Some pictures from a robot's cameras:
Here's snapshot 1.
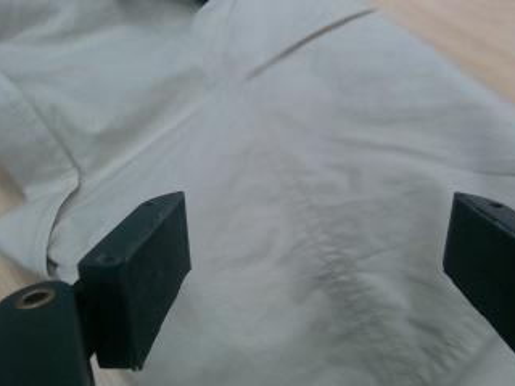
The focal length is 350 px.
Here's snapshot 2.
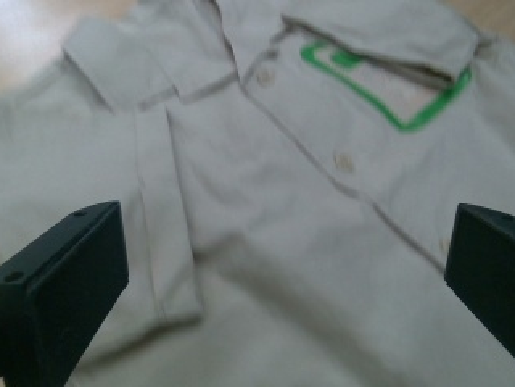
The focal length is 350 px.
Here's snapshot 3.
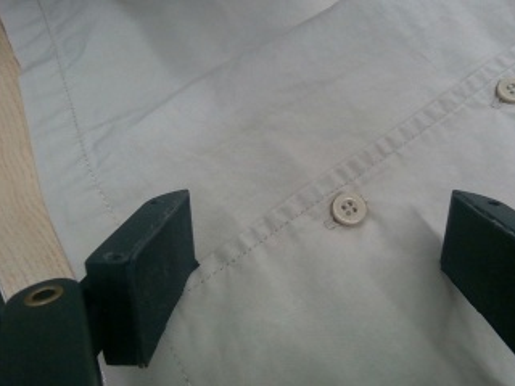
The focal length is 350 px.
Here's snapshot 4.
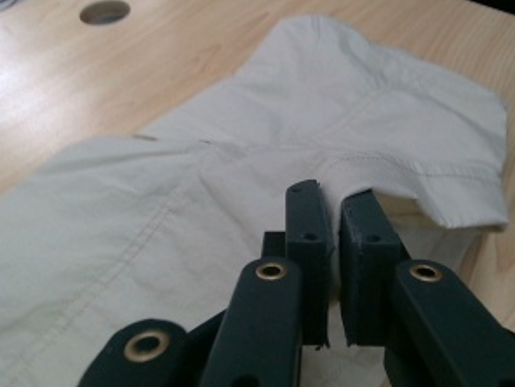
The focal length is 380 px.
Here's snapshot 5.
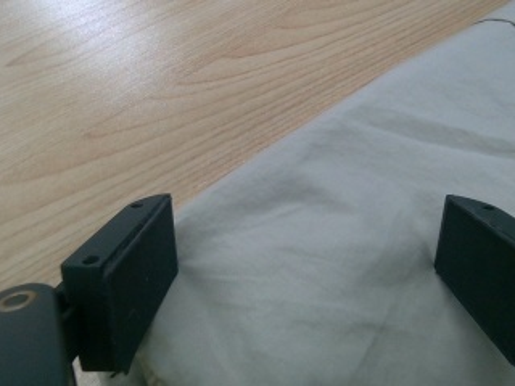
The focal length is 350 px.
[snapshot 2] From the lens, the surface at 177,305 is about 173 millimeters away.
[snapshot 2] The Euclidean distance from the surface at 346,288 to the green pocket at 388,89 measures 164 millimeters.
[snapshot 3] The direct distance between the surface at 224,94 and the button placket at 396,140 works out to 91 millimeters.
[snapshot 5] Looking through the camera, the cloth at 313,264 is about 90 millimeters away.
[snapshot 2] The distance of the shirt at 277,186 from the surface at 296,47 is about 141 millimeters.
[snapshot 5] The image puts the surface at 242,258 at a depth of 93 millimeters.
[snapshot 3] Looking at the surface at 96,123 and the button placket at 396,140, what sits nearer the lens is the button placket at 396,140.
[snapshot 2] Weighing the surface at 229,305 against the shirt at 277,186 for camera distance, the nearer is the surface at 229,305.
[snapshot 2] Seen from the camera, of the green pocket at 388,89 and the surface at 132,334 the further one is the green pocket at 388,89.
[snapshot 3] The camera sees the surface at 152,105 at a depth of 191 millimeters.
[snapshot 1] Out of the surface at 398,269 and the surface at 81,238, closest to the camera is the surface at 398,269.
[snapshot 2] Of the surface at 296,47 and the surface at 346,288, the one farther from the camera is the surface at 296,47.
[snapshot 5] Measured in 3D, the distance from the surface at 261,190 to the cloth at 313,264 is 25 millimeters.
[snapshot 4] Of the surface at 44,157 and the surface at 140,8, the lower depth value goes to the surface at 44,157.
